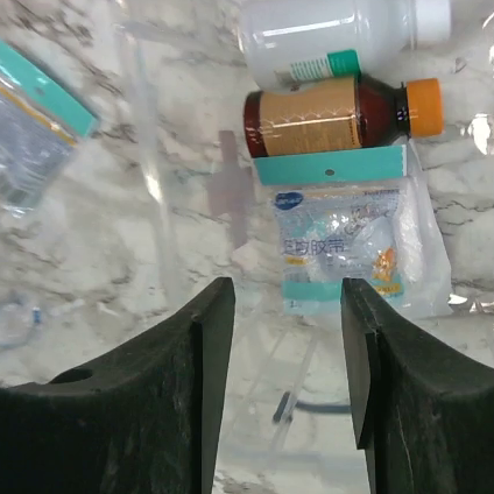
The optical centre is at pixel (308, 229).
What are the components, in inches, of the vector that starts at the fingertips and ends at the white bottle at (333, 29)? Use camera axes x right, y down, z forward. (0.7, -4.4, 2.6)
